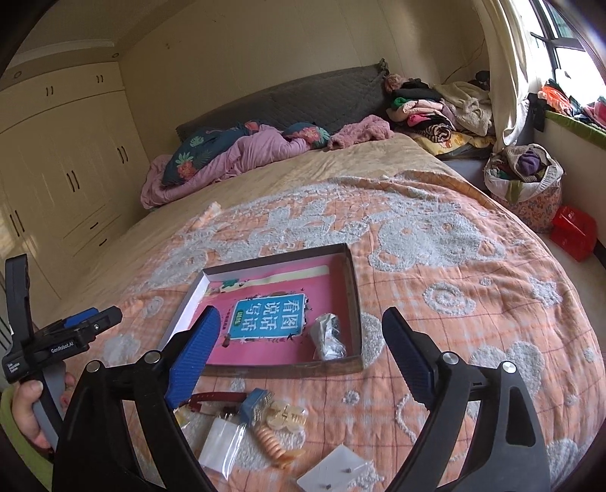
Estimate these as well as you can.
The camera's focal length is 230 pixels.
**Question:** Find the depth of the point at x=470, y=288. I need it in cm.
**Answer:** Approximately 27 cm.

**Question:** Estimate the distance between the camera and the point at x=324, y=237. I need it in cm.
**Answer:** Approximately 51 cm.

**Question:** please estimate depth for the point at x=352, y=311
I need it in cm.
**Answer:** Approximately 32 cm.

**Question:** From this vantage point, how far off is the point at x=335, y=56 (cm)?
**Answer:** Approximately 158 cm.

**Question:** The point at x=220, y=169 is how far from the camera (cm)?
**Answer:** Approximately 148 cm.

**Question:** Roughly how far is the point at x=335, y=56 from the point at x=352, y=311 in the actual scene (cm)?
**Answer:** Approximately 226 cm.

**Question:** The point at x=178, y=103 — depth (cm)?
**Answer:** Approximately 198 cm.

